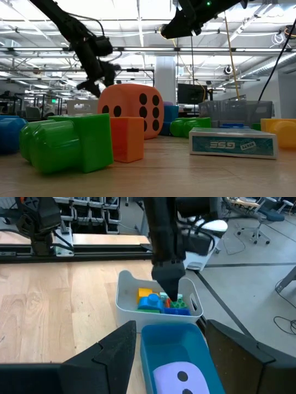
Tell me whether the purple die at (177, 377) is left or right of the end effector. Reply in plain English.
It's right for the purple die at (177, 377).

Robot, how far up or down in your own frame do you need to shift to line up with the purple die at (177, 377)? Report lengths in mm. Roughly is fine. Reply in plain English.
Moving 157 millimetres down aligns it.

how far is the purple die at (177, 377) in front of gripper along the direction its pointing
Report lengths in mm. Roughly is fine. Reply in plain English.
Approximately 113 millimetres.

